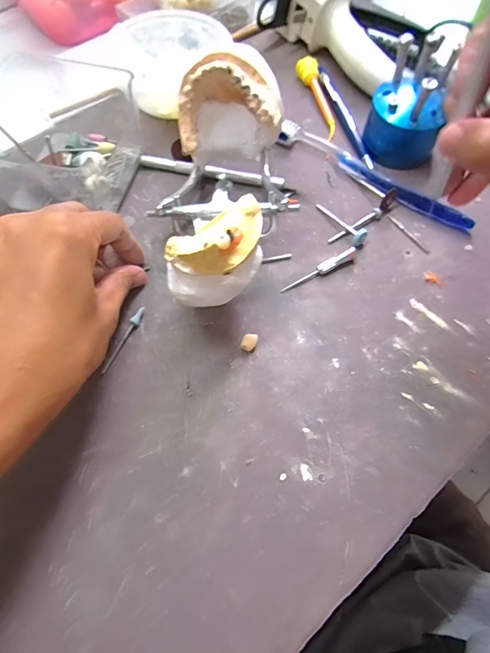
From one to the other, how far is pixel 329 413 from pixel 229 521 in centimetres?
8.4

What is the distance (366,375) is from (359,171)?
16.4 cm

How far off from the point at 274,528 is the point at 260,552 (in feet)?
0.045

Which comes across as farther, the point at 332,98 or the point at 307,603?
the point at 332,98

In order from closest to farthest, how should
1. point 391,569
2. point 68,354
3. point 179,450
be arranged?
point 68,354 → point 179,450 → point 391,569

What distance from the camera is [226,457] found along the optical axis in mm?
216

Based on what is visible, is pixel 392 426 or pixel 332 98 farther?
pixel 332 98

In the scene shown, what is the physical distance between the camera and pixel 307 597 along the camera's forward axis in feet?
0.627

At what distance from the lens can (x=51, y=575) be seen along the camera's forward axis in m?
0.193

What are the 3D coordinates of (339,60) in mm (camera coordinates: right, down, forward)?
(85, -240, 335)

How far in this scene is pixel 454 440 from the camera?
220 mm

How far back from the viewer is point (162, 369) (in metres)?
0.238

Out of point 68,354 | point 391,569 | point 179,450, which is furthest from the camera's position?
point 391,569

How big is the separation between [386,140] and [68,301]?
0.265 m

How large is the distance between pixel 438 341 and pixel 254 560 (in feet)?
0.573

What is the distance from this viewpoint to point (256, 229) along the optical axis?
20.1cm

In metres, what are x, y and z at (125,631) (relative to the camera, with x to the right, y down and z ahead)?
(-0.059, 0.151, 0.183)

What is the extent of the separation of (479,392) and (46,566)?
26.7cm

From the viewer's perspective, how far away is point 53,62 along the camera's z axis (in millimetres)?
264

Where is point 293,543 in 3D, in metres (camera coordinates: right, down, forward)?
(0.026, 0.117, 0.200)

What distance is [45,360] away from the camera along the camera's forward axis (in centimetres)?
16.3

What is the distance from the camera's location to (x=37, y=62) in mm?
265

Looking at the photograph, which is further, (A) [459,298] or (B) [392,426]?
(A) [459,298]
